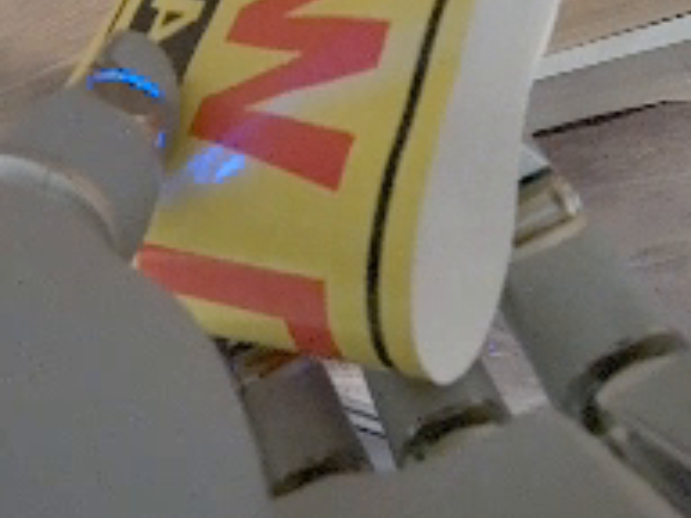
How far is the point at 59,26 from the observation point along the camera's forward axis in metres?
0.456

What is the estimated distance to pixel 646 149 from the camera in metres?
0.573

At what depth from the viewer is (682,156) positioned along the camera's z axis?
560 mm

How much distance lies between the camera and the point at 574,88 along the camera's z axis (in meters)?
0.610

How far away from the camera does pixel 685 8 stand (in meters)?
0.571
